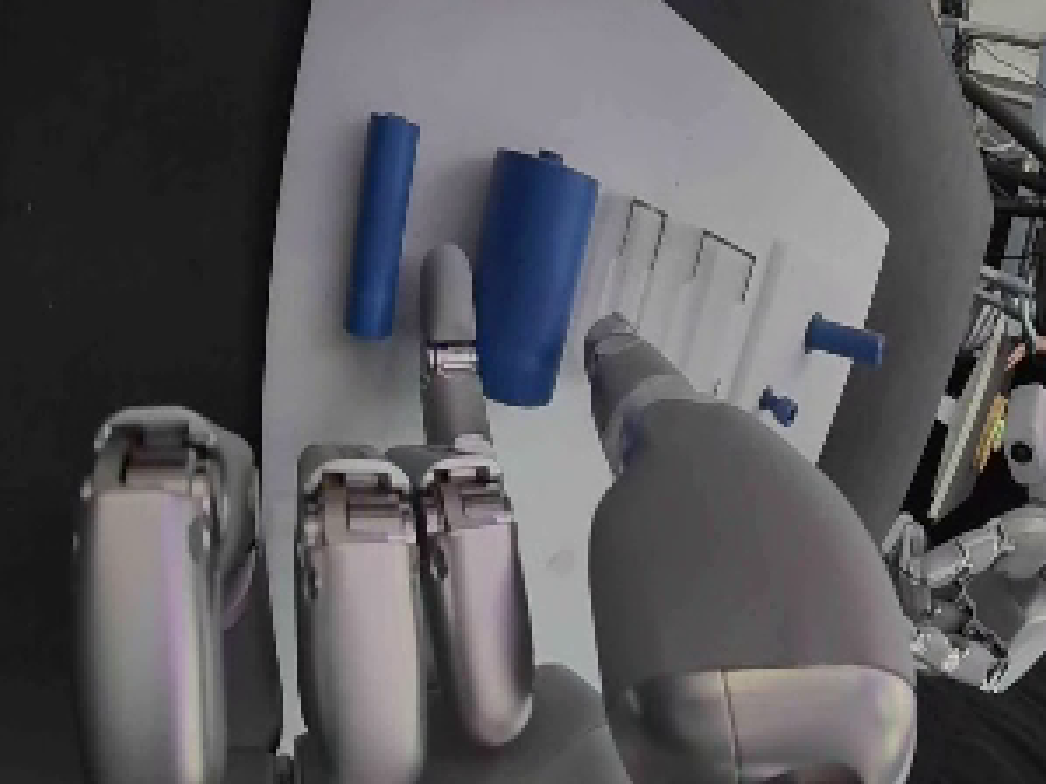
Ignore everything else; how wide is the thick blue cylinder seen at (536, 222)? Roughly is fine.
Around 3 cm.
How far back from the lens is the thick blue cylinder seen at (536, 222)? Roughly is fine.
Around 13 cm.
